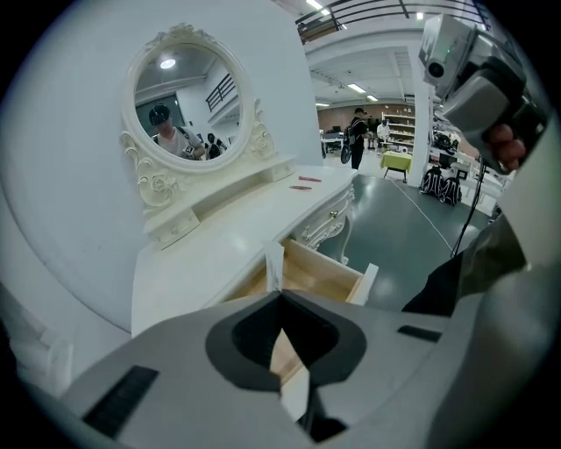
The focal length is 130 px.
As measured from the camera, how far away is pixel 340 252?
927 millimetres

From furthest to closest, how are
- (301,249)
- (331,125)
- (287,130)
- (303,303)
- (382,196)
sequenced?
(331,125) → (382,196) → (287,130) → (301,249) → (303,303)

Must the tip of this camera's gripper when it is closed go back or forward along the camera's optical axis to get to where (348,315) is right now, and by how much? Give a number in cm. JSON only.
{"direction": "back", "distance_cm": 5.3}

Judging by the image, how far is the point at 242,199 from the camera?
1.781 ft

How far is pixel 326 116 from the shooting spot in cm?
493.4

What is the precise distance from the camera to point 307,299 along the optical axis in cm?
8.7

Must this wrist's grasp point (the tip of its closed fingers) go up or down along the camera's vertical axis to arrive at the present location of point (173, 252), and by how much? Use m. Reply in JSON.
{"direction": "down", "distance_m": 0.029}

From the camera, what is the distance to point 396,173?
2438mm

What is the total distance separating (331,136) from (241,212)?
6006mm

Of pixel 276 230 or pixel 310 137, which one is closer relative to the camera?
pixel 276 230

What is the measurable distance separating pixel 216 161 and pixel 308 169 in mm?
467

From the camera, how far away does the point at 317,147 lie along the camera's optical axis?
0.992 meters

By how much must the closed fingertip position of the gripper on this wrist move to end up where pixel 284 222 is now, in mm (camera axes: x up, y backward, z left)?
(64, -242, -8)

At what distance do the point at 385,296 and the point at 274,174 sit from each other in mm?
1117

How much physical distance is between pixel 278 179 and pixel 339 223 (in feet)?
1.186

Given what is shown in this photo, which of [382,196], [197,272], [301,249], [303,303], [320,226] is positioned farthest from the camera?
[382,196]

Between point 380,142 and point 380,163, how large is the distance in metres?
2.498

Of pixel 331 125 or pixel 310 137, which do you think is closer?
pixel 310 137

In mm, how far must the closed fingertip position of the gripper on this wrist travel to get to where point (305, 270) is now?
283

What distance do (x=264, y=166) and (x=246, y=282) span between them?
1.599ft

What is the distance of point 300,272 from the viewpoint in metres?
0.374

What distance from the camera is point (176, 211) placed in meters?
0.374

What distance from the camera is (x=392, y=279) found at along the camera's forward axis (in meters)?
0.822

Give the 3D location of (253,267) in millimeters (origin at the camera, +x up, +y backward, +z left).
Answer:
(-90, -274, 53)

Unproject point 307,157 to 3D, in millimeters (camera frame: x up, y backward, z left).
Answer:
(521, -921, -218)

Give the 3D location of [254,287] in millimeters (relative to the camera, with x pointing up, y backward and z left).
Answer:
(-177, -361, 69)
